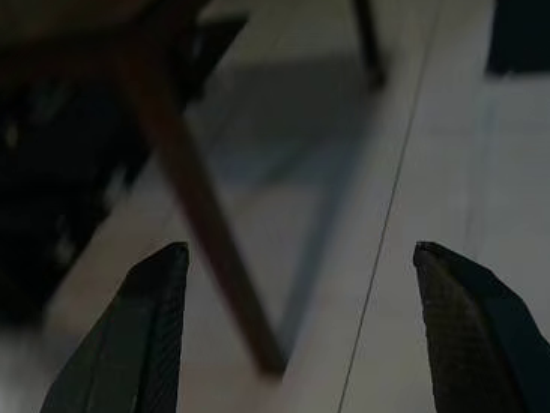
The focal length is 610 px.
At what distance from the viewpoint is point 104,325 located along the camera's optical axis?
85 mm

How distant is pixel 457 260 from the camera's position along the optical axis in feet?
0.34

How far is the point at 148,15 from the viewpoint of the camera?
0.72 metres

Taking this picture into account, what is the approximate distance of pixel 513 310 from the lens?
0.09 meters

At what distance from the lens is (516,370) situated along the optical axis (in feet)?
0.26

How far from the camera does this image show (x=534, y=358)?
0.08 metres

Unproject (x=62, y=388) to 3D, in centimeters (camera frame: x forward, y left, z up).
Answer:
(7.6, 2.7, -2.3)

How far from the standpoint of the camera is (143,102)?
2.486ft

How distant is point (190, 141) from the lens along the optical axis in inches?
32.88

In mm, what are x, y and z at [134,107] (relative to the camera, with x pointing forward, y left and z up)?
(764, 179, 126)

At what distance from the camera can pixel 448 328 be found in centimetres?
9.2
